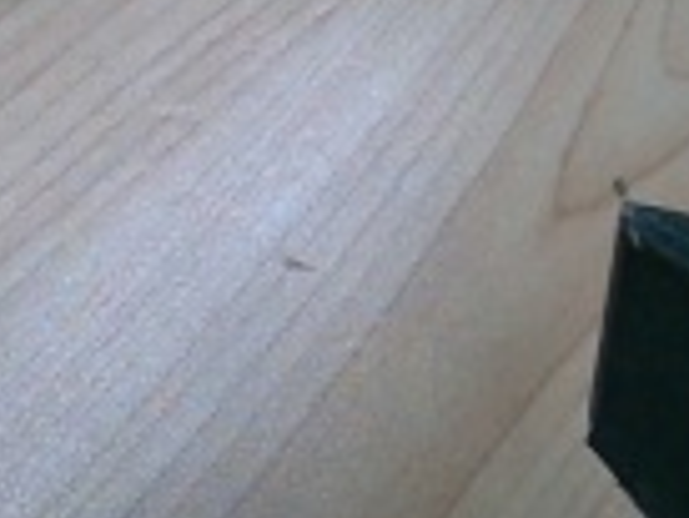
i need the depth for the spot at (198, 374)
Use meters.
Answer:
0.136 meters
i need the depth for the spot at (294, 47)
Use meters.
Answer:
0.166 meters
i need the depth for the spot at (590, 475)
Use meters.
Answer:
0.134 meters
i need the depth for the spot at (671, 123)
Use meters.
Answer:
0.163 meters
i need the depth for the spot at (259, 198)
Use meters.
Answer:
0.151 meters
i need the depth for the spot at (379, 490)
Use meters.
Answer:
0.131 meters
